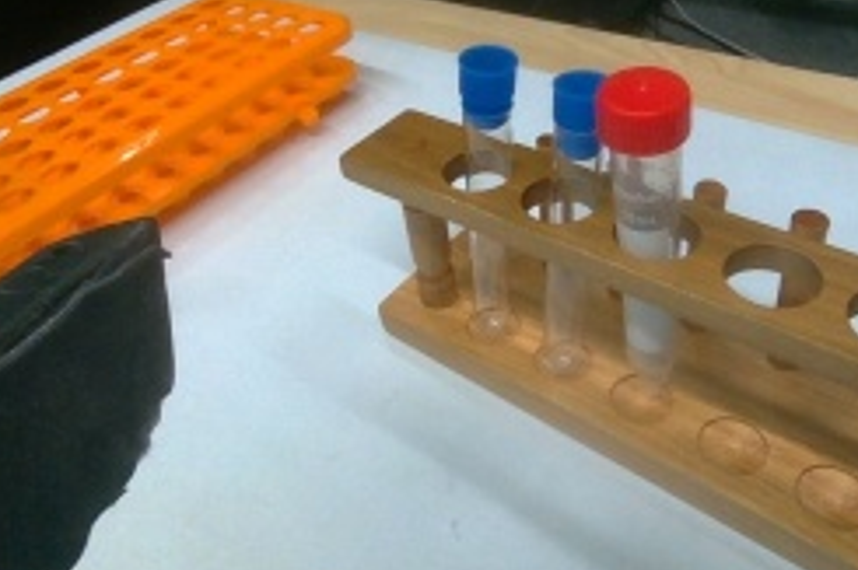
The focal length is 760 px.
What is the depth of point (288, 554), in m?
0.233
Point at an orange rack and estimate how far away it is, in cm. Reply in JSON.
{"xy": [92, 145], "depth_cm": 35.2}
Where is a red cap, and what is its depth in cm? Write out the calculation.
Position in the image: (646, 99)
Opposite edges: (600, 111), (688, 111)
Size in pixels = 688 − 600 = 88 px
Actual size ≈ 1.8 cm
Distance from the camera = focal length × actual size ÷ size in pixels = 760 × 1.8 ÷ 88 = 15.5 cm
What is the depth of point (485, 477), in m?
0.245
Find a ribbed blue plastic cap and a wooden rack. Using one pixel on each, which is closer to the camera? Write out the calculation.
Ribbed blue plastic cap: pixel (485, 61), depth ≈ 20.4 cm
Wooden rack: pixel (789, 442), depth ≈ 22.4 cm
Depths: 20.4 < 22.4
Closer to the camera: ribbed blue plastic cap
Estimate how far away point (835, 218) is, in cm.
31.9
